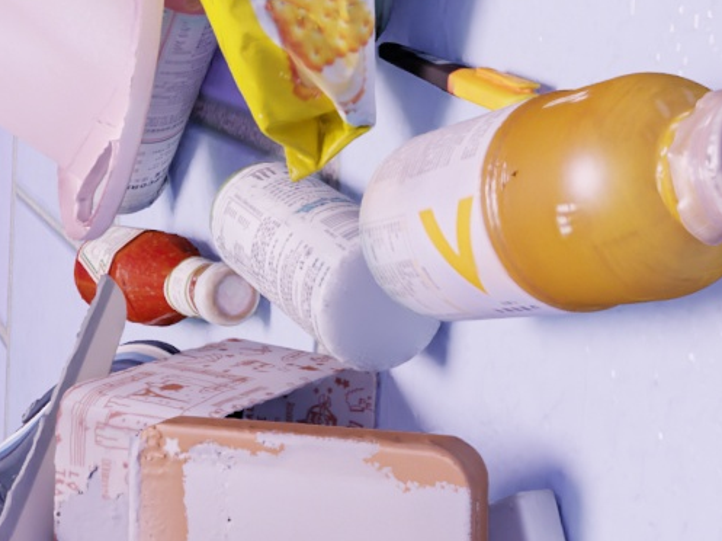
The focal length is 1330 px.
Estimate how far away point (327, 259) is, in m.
0.563
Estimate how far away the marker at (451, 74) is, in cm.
52.6
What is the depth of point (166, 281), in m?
0.769
